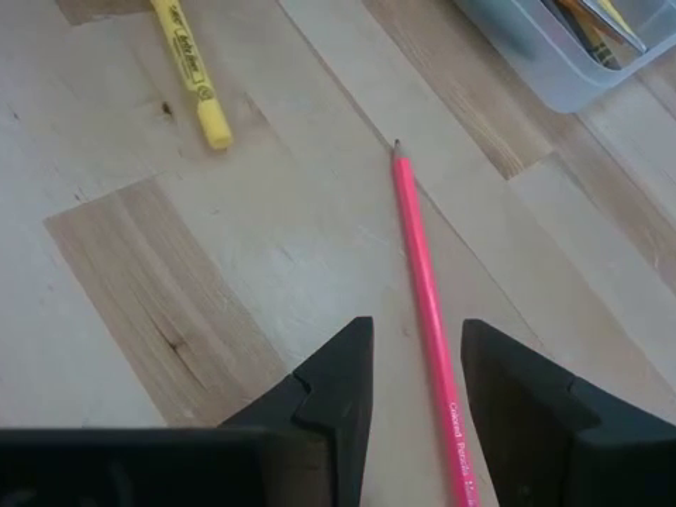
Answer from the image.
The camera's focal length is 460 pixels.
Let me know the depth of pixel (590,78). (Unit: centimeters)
about 22.2 centimeters
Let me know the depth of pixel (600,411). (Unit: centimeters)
about 5.9 centimeters
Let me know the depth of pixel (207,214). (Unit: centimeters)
about 17.4 centimeters
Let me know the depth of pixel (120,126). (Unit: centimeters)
about 17.9 centimeters
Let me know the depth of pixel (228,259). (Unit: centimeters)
about 16.9 centimeters
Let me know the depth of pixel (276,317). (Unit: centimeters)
about 16.5 centimeters
